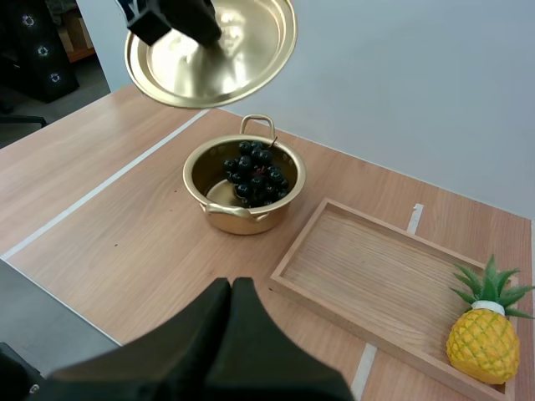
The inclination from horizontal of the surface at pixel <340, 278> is 1°.
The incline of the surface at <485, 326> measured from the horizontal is 24°.
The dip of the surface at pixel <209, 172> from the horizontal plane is 78°.
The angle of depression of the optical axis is 46°.
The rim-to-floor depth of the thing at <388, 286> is 16 mm.
